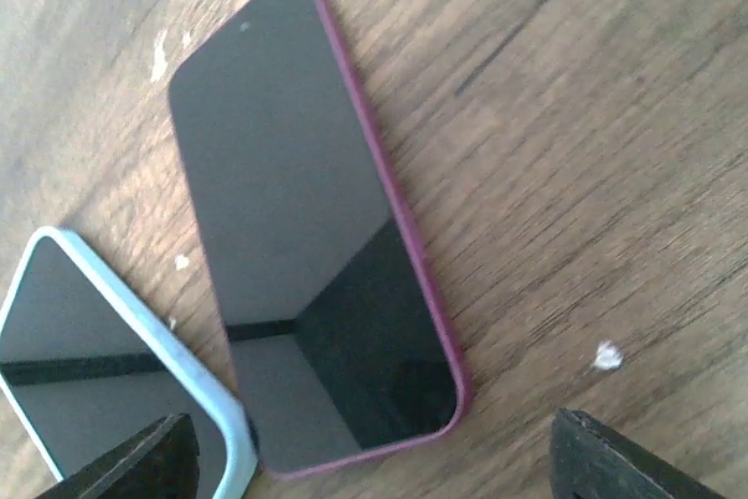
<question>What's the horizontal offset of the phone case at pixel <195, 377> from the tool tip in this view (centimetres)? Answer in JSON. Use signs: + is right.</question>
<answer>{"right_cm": -5.7}</answer>
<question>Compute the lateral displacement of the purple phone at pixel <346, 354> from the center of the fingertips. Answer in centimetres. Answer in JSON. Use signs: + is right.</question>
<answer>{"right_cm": -0.7}</answer>
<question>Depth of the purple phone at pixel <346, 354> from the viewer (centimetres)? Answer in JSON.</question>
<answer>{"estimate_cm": 13.3}</answer>
